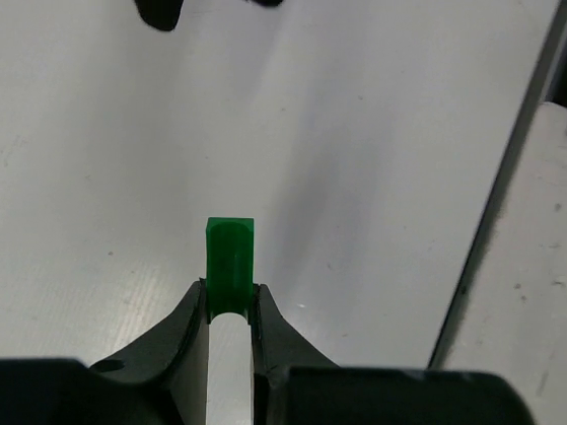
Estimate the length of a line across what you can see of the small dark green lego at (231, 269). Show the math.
Physical size ≈ 1.6 cm
Endpoints: (206, 269), (253, 269)
Size in the image = 253 - 206 = 47 px
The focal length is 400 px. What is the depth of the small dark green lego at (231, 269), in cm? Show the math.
Depth = focal length · physical size / size in the image = 400 · 1.6 / 47 = 13.6 cm
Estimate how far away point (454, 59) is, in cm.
34.5
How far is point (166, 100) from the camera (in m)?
0.325
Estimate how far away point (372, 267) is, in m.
0.334
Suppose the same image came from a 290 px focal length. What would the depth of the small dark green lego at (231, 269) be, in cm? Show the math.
Depth = focal length · physical size / size in the image = 290 · 1.6 / 47 = 9.9 cm
